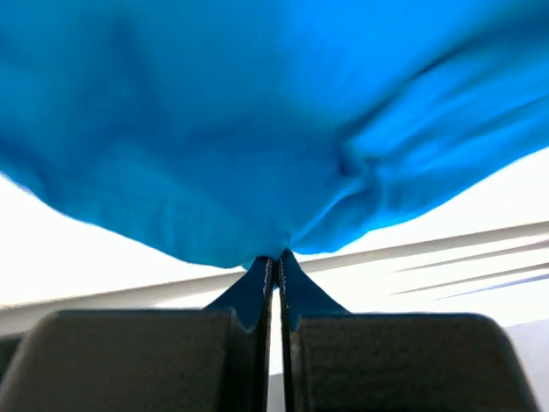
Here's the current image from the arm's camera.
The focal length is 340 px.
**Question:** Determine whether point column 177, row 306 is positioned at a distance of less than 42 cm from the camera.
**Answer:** Yes.

